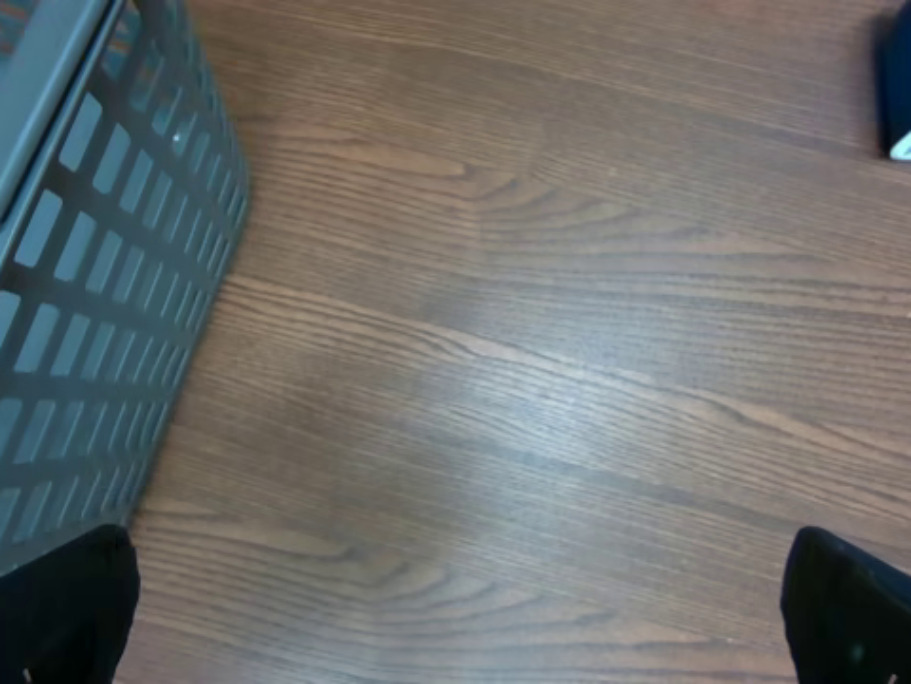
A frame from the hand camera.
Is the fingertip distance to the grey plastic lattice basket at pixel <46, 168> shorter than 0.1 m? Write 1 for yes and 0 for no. 0
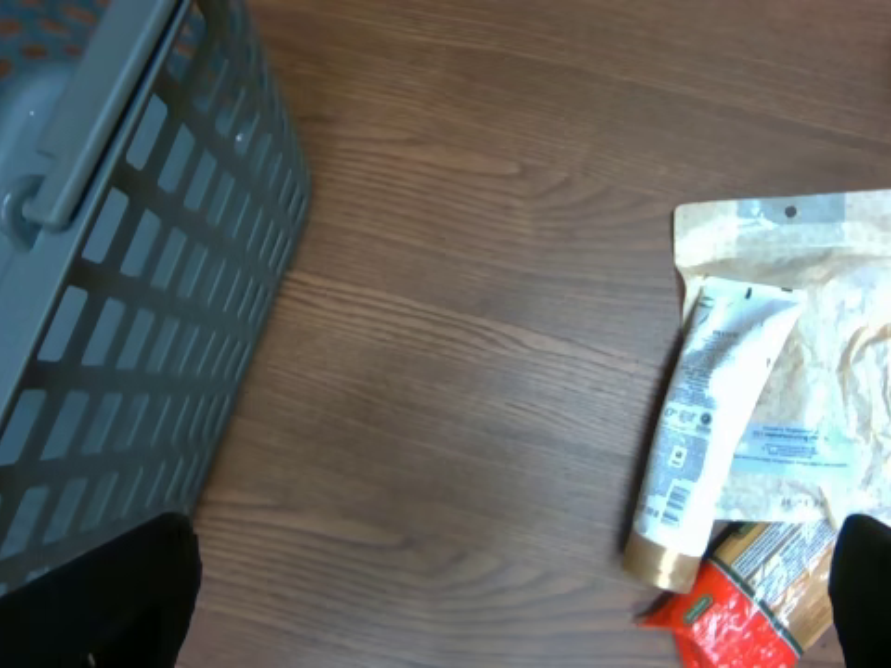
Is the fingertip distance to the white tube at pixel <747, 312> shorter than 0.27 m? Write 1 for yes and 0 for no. 0
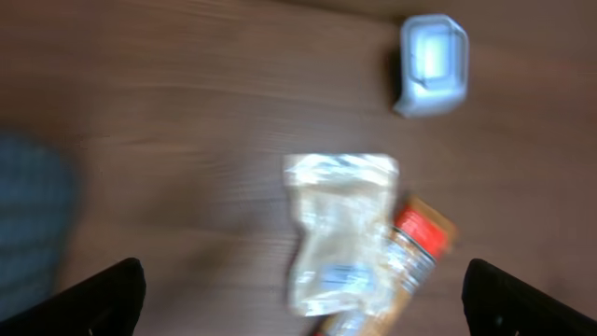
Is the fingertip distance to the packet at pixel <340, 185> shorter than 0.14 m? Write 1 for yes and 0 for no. 0
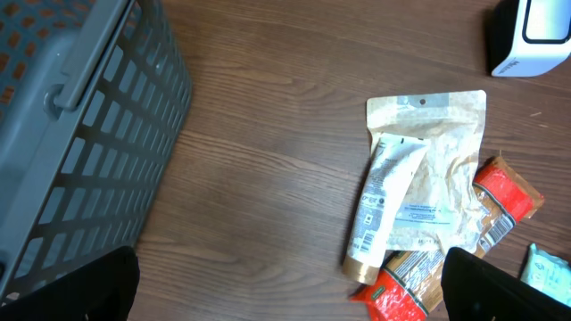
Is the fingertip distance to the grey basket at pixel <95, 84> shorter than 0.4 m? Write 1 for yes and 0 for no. 1
